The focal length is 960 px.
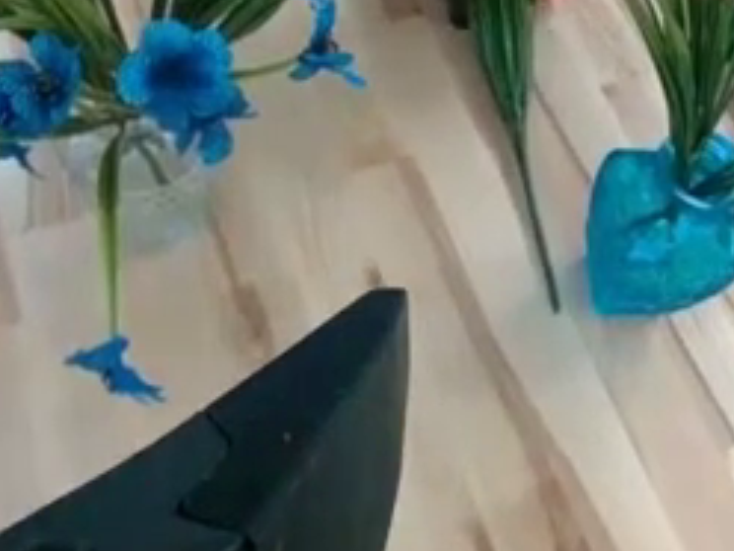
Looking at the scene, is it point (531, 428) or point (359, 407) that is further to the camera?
point (531, 428)

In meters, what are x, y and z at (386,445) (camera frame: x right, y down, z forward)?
(0.002, 0.016, 0.095)

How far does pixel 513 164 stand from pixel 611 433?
6.57 inches

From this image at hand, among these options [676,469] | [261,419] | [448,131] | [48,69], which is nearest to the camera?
[261,419]

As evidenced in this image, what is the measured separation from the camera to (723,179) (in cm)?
41.8

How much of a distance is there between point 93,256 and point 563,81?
293 mm

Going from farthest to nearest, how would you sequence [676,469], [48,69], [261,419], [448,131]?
[448,131]
[676,469]
[48,69]
[261,419]

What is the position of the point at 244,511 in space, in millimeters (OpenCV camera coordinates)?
(-7, 15, 64)

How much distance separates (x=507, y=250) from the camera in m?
0.54

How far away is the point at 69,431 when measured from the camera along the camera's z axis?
1.609 feet

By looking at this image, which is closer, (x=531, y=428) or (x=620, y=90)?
(x=531, y=428)

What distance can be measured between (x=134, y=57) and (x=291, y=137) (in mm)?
265

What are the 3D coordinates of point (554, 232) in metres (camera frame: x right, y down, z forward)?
(0.109, -0.025, 0.548)

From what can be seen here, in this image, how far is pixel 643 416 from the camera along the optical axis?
0.51 metres

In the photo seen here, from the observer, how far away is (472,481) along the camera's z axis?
1.605 feet

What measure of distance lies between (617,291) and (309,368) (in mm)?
428

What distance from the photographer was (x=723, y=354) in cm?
52.2

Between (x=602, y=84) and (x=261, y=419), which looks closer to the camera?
(x=261, y=419)

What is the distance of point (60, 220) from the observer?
0.54 meters

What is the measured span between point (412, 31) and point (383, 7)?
2.6cm

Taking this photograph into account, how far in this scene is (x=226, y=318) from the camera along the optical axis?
1.701 ft

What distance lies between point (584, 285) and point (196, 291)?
0.685ft

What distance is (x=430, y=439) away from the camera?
497 millimetres
